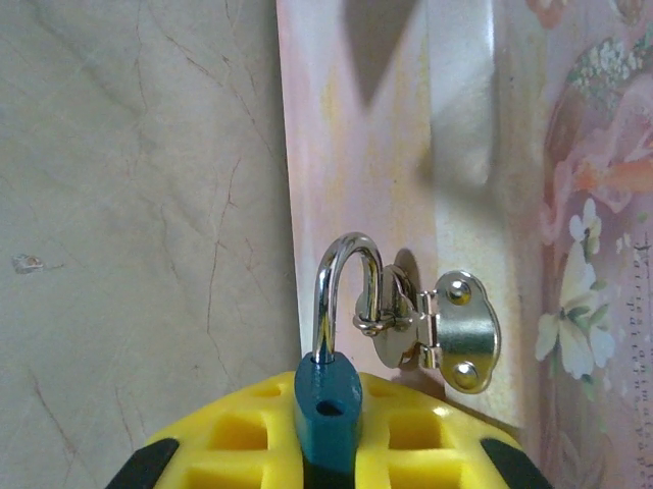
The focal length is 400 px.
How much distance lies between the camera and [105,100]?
12.1cm

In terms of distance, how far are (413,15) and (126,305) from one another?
11.1 centimetres

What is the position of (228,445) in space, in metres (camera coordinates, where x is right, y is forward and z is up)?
(-0.017, 0.072, -0.036)

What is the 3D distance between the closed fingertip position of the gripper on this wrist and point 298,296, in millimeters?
53

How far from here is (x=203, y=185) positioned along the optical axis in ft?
0.442

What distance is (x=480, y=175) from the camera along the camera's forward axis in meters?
0.067

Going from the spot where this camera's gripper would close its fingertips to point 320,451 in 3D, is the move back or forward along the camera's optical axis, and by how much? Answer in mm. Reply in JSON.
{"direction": "back", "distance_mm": 33}

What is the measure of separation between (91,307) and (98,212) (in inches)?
1.12

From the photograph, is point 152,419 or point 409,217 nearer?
point 409,217

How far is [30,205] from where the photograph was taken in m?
0.112

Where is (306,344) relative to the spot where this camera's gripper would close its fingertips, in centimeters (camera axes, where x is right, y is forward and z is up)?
(-0.7, 4.9, 0.0)

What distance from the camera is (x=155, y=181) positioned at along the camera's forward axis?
0.128 metres

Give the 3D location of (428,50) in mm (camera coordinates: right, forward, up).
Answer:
(20, 76, 37)

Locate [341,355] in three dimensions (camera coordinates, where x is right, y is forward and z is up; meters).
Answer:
(0.004, 0.078, -0.021)

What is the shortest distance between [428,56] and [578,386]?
0.069 metres

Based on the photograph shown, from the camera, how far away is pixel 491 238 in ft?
0.220

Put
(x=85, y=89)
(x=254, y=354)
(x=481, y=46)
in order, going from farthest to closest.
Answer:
(x=254, y=354) > (x=85, y=89) > (x=481, y=46)

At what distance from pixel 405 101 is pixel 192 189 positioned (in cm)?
8.0

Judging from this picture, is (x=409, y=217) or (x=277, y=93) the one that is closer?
(x=409, y=217)

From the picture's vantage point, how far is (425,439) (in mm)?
72

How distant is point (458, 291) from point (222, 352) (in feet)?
0.305

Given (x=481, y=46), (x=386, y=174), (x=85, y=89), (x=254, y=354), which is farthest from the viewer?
(x=254, y=354)

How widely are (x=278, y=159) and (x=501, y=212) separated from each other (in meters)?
0.098

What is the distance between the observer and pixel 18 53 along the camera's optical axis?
111mm

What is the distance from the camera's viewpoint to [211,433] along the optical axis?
0.069 m

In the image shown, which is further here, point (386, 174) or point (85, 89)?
point (85, 89)

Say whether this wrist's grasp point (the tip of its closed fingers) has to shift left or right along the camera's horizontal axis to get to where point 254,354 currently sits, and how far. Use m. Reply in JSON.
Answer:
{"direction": "left", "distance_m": 0.025}
